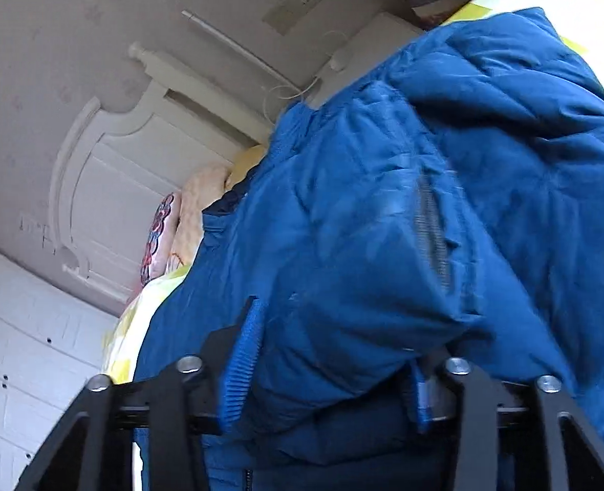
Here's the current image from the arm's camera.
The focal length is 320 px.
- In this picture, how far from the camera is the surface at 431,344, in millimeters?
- 77 millimeters.
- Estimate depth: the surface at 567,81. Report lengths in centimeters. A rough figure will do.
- 8 centimeters.
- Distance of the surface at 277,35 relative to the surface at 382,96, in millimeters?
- 865 millimeters.
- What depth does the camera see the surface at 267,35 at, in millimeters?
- 799 millimeters.
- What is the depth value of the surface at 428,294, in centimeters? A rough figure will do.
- 7 centimeters.
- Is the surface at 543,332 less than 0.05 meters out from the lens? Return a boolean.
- False
